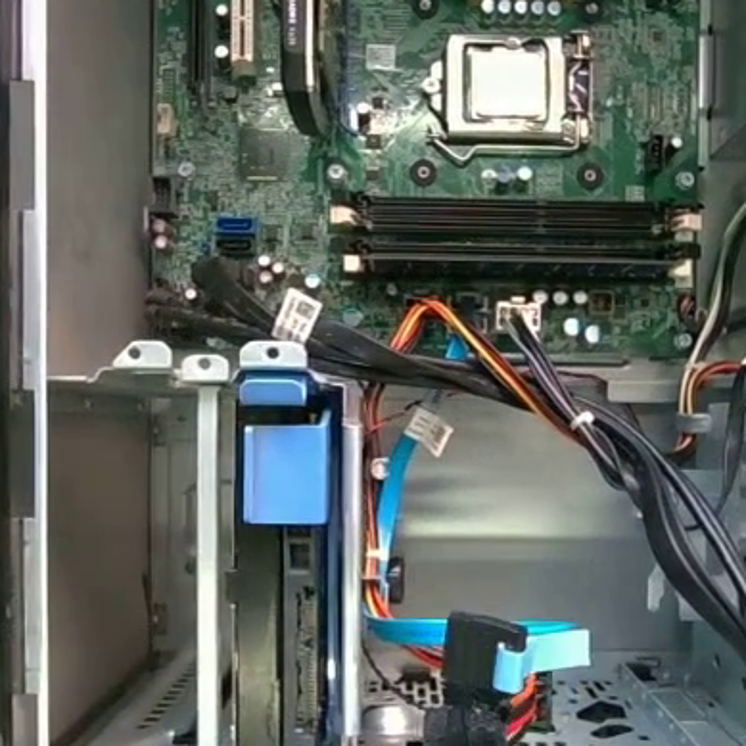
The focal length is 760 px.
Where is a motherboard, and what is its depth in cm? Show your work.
Location: (476, 140)
Opposite edges: (154, 165), (697, 165)
Size in pixels = 697 - 154 = 543 px
Real size ≈ 24.4 cm
Depth = focal length * real size / size in pixels = 760 * 24.4 / 543 = 34.2 cm
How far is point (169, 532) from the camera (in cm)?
35.2
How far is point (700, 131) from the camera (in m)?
0.349
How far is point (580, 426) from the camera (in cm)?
28.5
